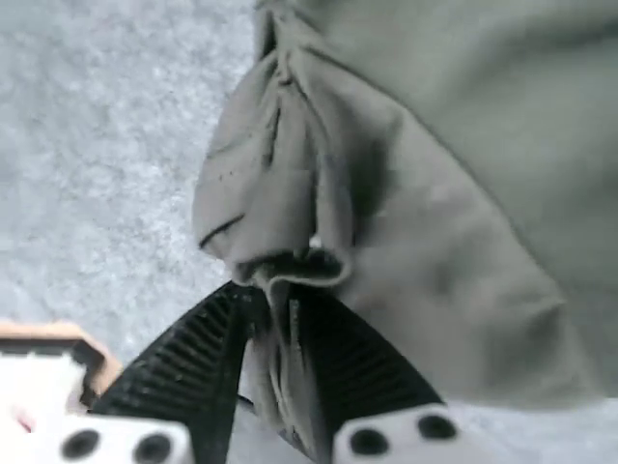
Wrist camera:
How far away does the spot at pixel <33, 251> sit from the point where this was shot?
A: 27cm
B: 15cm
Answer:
B
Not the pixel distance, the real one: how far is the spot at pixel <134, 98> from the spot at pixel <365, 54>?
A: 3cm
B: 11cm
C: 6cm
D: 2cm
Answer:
C
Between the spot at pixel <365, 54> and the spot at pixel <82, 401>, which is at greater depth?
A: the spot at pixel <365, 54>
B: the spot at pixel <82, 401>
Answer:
B
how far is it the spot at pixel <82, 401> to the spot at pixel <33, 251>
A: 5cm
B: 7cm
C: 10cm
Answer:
B
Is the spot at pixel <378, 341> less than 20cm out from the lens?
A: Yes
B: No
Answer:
A
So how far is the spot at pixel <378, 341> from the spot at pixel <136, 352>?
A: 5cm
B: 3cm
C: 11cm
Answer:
C
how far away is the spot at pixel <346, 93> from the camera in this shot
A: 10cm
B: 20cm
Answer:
A
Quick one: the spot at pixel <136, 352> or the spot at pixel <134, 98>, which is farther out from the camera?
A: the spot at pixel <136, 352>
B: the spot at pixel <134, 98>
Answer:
A
